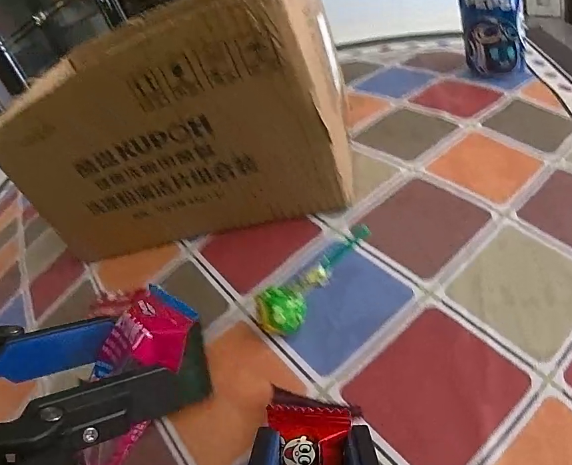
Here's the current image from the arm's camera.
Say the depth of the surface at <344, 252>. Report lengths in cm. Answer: Looks like 24.0 centimeters.
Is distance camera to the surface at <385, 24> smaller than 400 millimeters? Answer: No
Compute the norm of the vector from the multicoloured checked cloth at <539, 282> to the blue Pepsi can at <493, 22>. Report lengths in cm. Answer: Around 26.5 centimeters, point to point.
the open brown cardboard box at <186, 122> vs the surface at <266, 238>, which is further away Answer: The surface at <266, 238> lies farther out.
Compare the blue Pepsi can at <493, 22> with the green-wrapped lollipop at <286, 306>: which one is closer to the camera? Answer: It's the green-wrapped lollipop.
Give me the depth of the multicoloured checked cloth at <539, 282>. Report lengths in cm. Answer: Looks like 18.3 centimeters.
